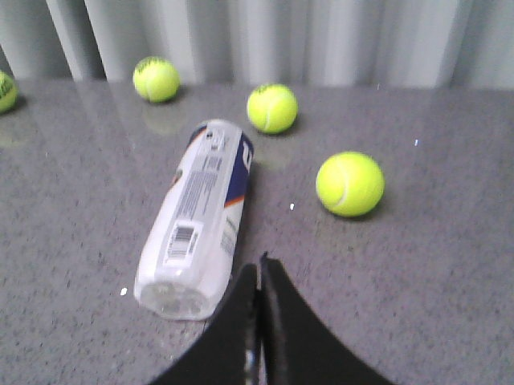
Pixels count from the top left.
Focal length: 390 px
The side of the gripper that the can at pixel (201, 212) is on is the left.
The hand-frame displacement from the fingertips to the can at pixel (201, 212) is 4.8 cm to the left, 6.6 cm down and 19.8 cm forward.
